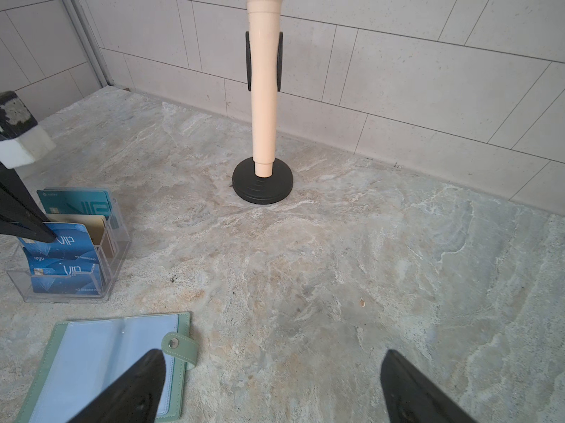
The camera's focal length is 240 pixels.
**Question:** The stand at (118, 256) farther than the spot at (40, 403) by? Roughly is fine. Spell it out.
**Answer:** One hundred four millimetres.

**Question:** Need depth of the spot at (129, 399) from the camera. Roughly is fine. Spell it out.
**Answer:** Sixty-two millimetres.

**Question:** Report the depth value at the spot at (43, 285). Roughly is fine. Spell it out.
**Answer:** Two hundred seventy-seven millimetres.

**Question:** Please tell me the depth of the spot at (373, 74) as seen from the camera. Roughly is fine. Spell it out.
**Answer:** Four hundred fifty-nine millimetres.

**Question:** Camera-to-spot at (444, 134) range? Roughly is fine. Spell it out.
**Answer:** Four hundred seventy-three millimetres.

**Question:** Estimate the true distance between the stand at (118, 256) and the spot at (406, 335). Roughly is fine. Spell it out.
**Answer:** Three hundred ninety-seven millimetres.

